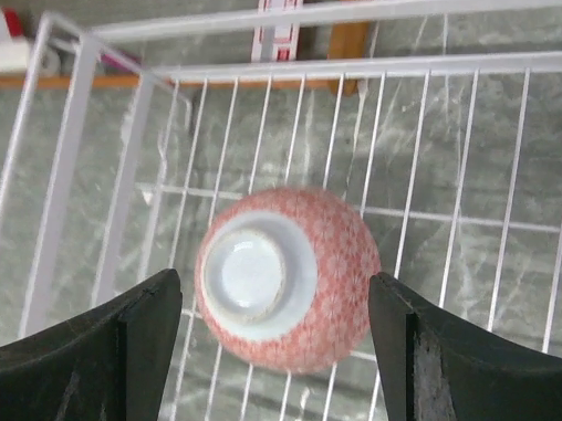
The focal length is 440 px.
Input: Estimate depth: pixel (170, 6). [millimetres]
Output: Pixel (170, 6) sits about 414 millimetres away.
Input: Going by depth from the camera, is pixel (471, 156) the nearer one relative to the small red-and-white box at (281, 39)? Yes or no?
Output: yes
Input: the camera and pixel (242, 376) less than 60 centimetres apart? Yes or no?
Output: yes
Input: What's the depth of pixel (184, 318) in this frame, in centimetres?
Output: 35.6 centimetres or so.
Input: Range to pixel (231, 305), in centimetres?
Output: Its depth is about 22.5 centimetres.
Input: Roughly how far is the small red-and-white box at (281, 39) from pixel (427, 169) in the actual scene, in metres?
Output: The distance is about 0.146 metres.
